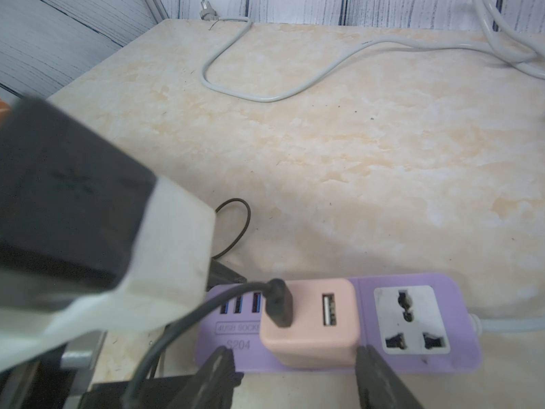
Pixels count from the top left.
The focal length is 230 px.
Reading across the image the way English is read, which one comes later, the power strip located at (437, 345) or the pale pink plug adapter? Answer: the power strip
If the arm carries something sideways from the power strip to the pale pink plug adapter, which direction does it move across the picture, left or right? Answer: left
